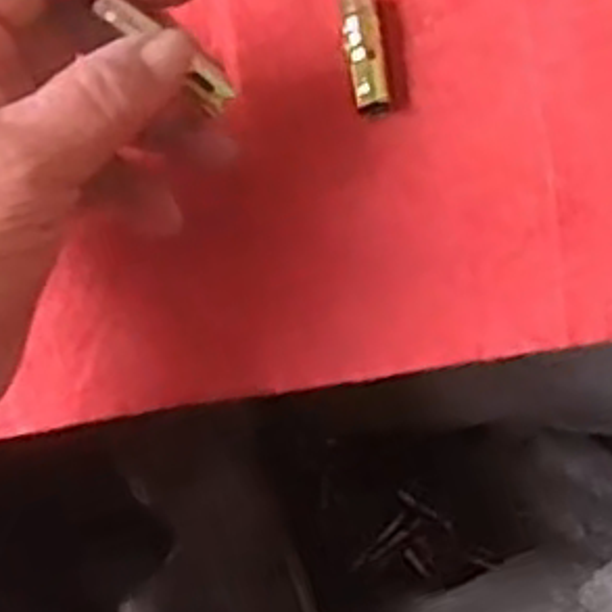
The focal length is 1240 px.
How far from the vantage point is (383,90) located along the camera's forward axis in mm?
360

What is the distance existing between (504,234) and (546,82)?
0.155ft

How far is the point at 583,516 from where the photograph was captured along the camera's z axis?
2.126ft

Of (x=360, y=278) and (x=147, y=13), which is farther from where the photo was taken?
(x=360, y=278)

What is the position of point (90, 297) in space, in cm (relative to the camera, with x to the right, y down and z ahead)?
(-6.1, -0.2, 36.2)

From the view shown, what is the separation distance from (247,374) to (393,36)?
0.358ft

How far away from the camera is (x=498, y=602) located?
0.54 m

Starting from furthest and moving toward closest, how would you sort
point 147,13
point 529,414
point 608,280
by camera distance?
1. point 529,414
2. point 608,280
3. point 147,13

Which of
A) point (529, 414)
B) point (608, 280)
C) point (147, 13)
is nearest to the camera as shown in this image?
point (147, 13)

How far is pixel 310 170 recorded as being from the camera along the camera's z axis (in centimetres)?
36.2

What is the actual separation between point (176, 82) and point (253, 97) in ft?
0.21

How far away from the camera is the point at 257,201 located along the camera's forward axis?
36.0cm

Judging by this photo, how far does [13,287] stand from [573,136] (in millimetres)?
165

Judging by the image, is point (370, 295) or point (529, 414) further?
point (529, 414)

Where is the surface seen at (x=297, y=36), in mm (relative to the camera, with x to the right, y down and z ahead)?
(-2, -80, 374)

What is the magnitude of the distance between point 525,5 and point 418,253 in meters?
0.08

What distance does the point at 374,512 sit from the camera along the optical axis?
2.431 ft

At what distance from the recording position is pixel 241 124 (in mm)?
366

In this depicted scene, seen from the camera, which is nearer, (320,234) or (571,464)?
(320,234)

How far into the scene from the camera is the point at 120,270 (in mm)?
357

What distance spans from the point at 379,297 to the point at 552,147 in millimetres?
66

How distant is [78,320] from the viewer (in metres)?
0.36

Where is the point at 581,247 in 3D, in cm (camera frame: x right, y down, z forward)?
(7.9, -1.7, 35.3)
